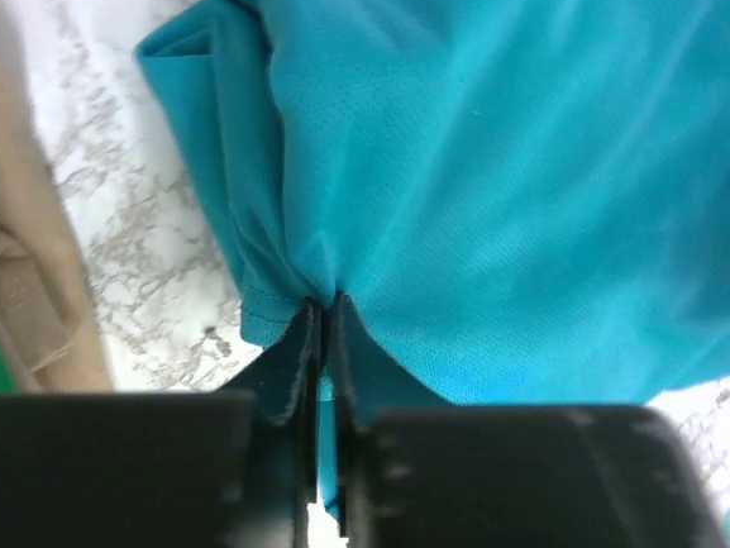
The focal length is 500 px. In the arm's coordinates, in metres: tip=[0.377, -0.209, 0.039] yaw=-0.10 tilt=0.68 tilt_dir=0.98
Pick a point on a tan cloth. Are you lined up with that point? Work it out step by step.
Tan cloth: pixel (3, 228)
Spot straight below the gripper: (326, 308)
Error right in the picture ≈ -0.083 m
Error up in the picture ≈ 0.029 m
Picture right, in the arm's axes = (cos(yaw), sin(yaw)) = (cos(-0.10), sin(-0.10)) = (0.995, -0.100)
Picture up, in the arm's axes = (-sin(yaw), cos(yaw)) = (0.100, 0.995)
Move = error right * picture right + error up * picture up = -0.083 * (0.995, -0.100) + 0.029 * (0.100, 0.995) = (-0.080, 0.037) m
Goal = tip + move = (0.377, -0.209) + (-0.080, 0.037) = (0.297, -0.172) m
Distance to move = sqrt((-0.080)^2 + 0.037^2) = 0.088 m
Lined up (within 0.02 m)? 0.088 >= 0.02, so no
